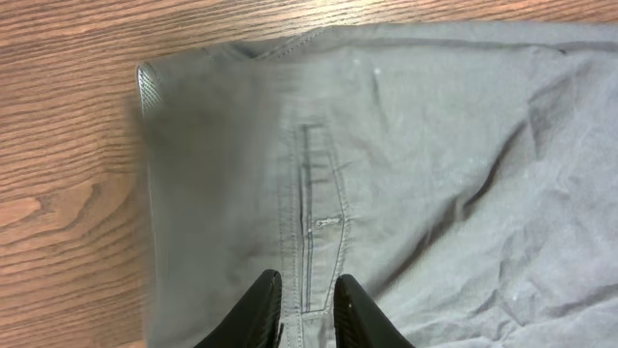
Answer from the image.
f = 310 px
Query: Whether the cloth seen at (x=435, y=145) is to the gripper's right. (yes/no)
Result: yes
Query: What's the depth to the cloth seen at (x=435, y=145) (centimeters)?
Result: 22.0 cm
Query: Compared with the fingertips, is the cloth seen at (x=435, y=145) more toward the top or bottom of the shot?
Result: top
